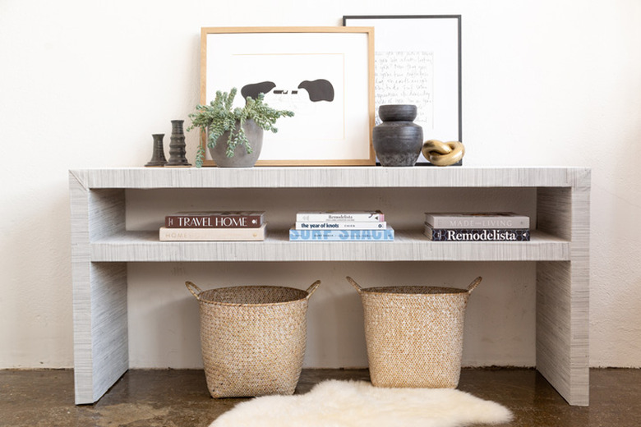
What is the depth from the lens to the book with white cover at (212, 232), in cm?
205.1
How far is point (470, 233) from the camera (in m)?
2.04
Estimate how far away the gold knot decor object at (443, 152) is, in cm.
218.0
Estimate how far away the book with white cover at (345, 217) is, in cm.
206.1
